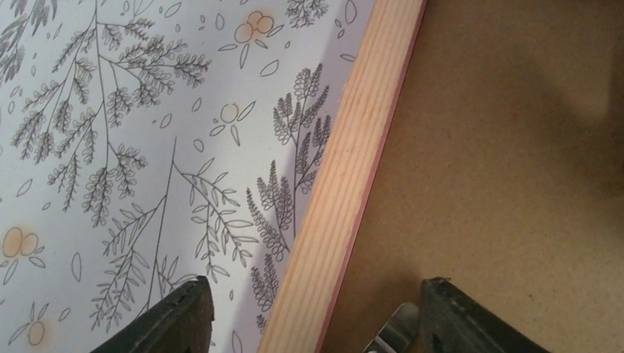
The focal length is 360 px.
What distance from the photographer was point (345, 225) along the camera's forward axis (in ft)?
0.332

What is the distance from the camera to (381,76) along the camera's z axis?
10.9 centimetres

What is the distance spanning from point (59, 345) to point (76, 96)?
0.108 meters

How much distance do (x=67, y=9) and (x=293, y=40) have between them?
13.2cm

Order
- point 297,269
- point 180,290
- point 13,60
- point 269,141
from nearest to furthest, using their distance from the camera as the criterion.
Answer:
point 180,290 < point 297,269 < point 269,141 < point 13,60

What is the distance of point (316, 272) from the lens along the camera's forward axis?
10.0 cm

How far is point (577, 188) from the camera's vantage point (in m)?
0.097

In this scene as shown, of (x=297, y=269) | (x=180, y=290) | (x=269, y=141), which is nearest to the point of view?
(x=180, y=290)

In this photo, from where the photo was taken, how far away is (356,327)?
103 mm

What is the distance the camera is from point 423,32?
11.9 centimetres

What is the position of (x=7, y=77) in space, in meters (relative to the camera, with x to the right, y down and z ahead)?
(-0.159, -0.052, 0.183)

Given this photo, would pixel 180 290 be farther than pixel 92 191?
No

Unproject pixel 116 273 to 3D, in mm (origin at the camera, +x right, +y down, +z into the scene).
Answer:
(-76, 38, 139)

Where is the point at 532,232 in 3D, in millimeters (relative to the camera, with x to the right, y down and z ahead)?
(60, 15, 98)

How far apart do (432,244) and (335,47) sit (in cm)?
8.1

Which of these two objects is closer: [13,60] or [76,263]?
[76,263]

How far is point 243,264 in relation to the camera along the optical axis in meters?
0.127

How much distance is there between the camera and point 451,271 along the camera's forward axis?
3.95 inches

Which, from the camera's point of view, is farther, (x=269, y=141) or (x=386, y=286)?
(x=269, y=141)

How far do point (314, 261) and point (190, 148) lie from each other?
0.243 ft

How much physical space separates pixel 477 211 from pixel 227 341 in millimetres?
90

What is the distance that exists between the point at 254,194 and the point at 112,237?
63 mm

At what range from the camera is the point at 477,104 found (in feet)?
0.358
